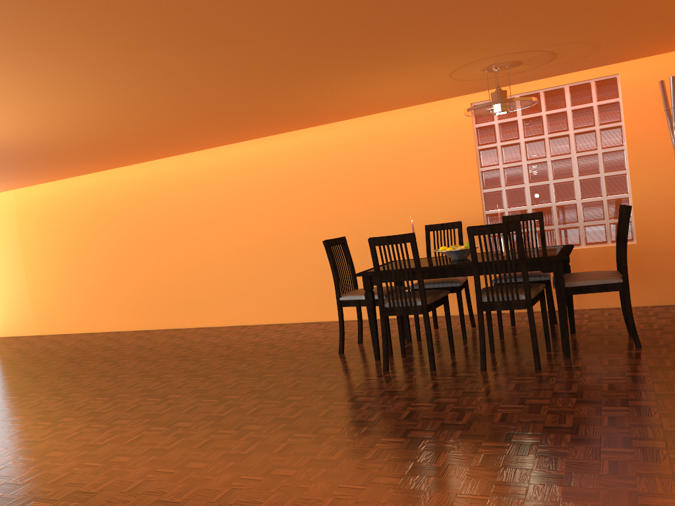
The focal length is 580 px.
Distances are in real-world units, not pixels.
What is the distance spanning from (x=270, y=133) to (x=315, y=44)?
7.62ft

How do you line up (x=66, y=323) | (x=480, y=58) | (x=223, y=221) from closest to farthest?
(x=480, y=58) < (x=223, y=221) < (x=66, y=323)

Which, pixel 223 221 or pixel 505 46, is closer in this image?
pixel 505 46

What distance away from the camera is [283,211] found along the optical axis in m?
5.52

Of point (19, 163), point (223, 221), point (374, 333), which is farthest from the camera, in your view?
point (223, 221)

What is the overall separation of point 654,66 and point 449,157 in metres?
1.58

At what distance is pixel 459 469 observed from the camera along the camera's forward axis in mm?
2061

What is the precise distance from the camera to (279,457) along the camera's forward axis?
7.80ft

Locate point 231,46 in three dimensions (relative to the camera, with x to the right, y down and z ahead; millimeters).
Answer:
(-449, -877, 2480)

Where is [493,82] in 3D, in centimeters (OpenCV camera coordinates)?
(105, -116, 395)

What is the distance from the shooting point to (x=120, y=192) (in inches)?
250

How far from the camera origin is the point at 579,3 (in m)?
2.51

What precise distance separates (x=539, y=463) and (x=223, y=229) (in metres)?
4.33

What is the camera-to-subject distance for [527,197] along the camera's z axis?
15.1ft

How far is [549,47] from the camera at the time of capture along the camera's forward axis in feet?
10.5

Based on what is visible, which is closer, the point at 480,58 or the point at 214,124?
the point at 480,58

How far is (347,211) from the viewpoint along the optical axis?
17.2ft

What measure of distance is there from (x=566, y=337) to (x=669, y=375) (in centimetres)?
58

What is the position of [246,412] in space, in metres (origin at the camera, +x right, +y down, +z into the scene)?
(-0.47, 0.83, 3.02)

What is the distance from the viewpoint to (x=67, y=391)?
13.2 feet

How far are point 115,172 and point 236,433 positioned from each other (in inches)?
175

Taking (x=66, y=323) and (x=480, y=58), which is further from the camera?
(x=66, y=323)

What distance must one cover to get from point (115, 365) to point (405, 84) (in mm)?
3133
